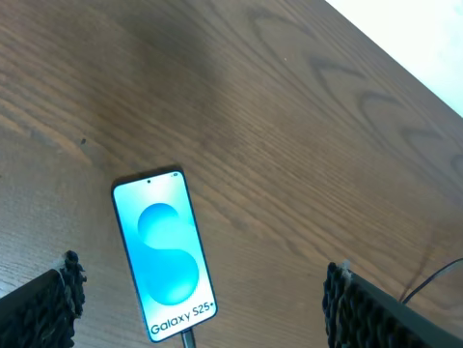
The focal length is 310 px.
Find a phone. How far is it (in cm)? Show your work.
Location: (152, 206)
Edge pixels: (129, 262), (201, 243)
Size in the image = √((201 − 129)² + (262 − 243)²) = 74 px
True size ≈ 7.3 cm
Depth = focal length × true size / size in the image = 310 × 7.3 / 74 = 30.6 cm
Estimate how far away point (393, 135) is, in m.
0.479
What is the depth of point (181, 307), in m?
0.308
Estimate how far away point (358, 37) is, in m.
0.467
